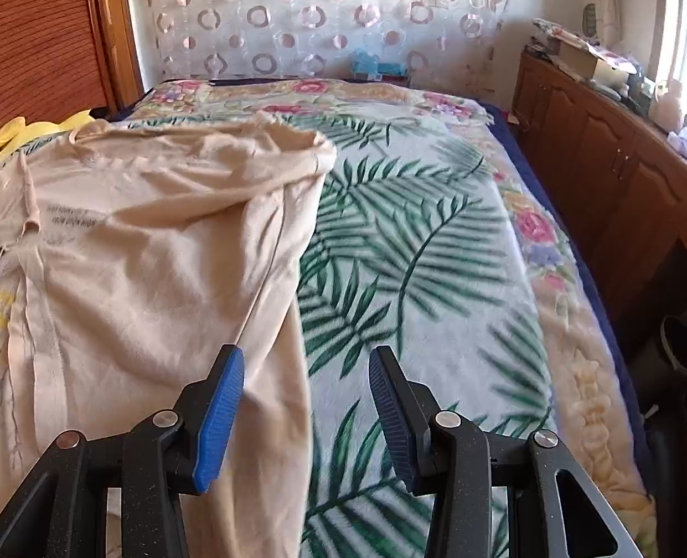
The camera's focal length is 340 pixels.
How much distance separates the camera from the palm-leaf bedspread at (x=419, y=251)? Report lengths in millimetres. Roughly is fine. 209 millimeters
Measure the palm-leaf bedspread at (x=419, y=251) to pixel (x=202, y=437), straight line. Report lengths in millimetres. Roughly is fine. 169 millimeters
distance camera pixel (x=407, y=551)
Report lengths in millimetres. Roughly is fine. 98 millimeters
Identify whichever of pixel (x=212, y=307) and pixel (x=133, y=207) lies farther from the camera. pixel (x=133, y=207)
Camera distance of pixel (x=326, y=385)? Report lengths in millimetres. Roughly is fine. 146 millimeters
Estimate the distance between the camera and pixel (x=263, y=465). Report lengths in millimetres. Roughly is fine. 116 millimeters
